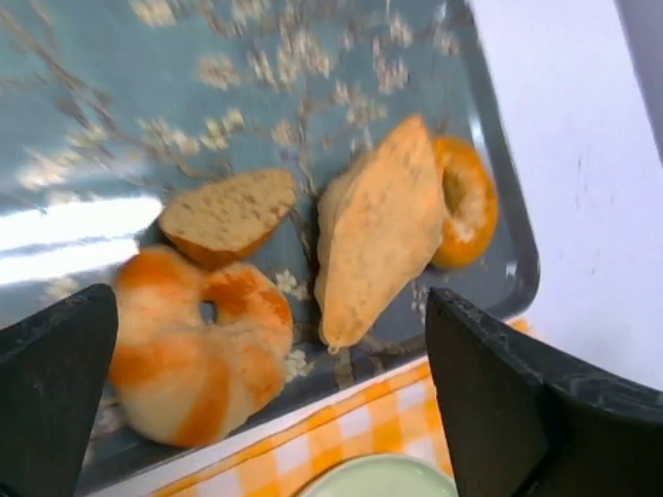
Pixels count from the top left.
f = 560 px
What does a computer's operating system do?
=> It manages the computer's hardware and lets other programs run.
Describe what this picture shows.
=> Several pieces of bread-like food sit on a dark tray with a blossom pattern, next to an orange-and-white checked cloth and a pale green round item, with two dark gripper fingers at the edges.
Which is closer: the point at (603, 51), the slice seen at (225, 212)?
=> slice seen at (225, 212)
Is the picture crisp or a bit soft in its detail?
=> The picture is a bit soft and blurry.
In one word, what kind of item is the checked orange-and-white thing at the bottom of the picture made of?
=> Cloth
